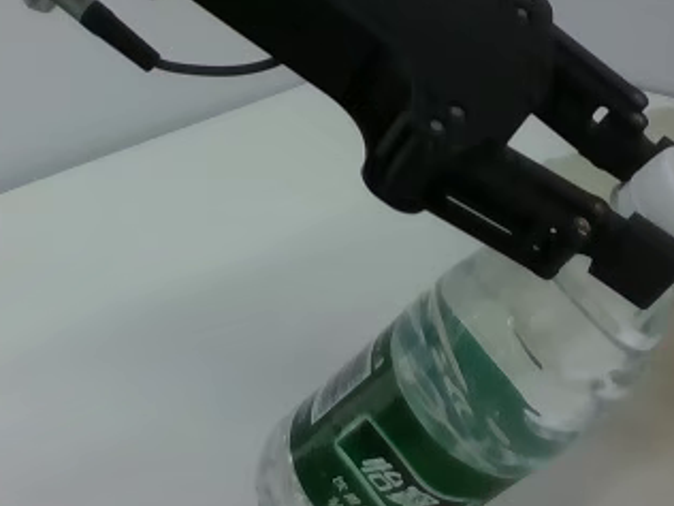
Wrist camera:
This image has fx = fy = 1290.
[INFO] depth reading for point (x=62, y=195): 86.7 centimeters
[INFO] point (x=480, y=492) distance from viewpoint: 38.3 centimeters
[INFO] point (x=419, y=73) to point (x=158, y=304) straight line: 38.1 centimeters
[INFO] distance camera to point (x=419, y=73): 31.6 centimeters
